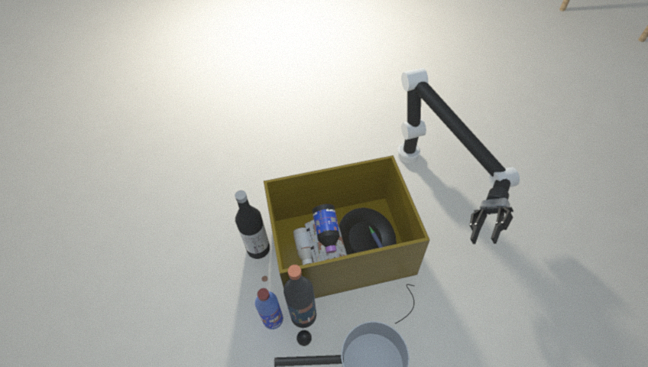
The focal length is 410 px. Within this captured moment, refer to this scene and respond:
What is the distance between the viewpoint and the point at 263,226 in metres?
1.21

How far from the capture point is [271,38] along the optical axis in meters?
2.00

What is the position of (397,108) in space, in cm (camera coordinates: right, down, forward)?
(30.2, -30.8, 169.0)

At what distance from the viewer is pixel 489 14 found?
2065 mm

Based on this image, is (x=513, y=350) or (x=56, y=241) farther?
(x=56, y=241)

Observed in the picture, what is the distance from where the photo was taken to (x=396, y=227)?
1.35 m

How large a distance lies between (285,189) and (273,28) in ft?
3.69

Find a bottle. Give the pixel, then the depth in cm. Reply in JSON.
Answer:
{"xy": [302, 245], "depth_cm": 120.6}

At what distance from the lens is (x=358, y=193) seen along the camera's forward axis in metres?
1.36

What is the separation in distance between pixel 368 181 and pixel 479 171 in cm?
44.7

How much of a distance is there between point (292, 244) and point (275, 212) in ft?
0.38

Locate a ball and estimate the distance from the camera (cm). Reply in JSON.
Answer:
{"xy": [303, 338], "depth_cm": 111.5}

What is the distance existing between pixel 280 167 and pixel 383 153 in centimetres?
38.9

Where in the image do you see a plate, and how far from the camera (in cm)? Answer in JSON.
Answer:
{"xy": [361, 232], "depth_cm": 128.4}

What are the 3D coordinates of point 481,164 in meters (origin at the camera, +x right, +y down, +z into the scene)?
(0.492, -0.061, 1.288)

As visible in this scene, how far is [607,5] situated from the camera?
2081 mm

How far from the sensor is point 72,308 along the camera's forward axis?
1.23 meters

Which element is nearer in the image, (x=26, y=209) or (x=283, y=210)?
(x=283, y=210)

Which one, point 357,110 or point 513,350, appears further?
point 357,110

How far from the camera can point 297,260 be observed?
129.5 centimetres
